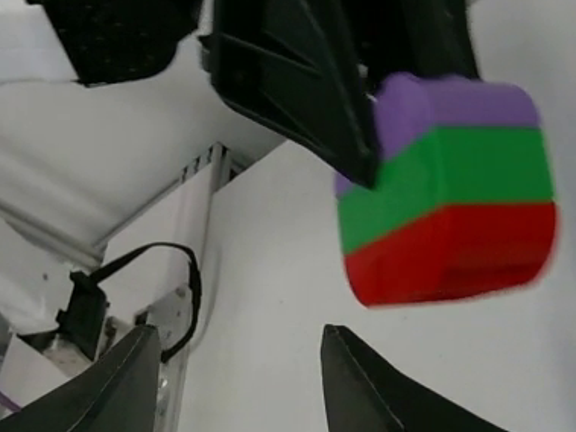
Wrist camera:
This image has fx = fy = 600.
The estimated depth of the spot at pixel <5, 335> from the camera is 137.2 centimeters.
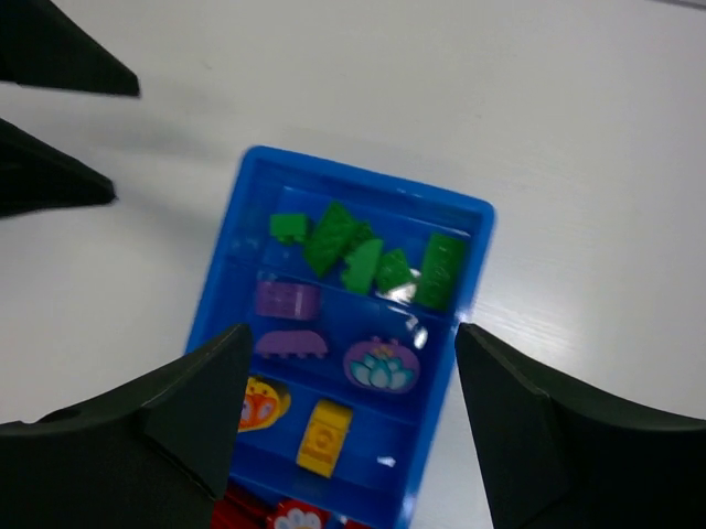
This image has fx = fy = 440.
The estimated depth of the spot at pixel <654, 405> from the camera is 36.1 centimeters.
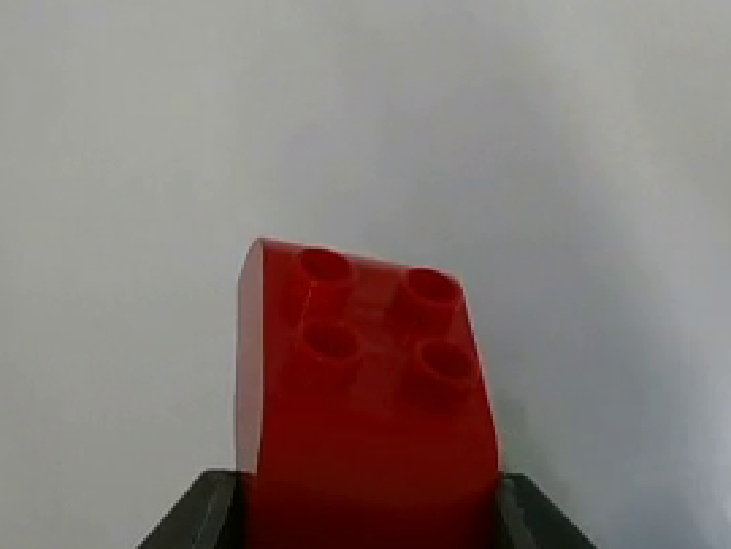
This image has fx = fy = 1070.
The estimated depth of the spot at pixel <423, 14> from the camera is 36.6 centimeters.
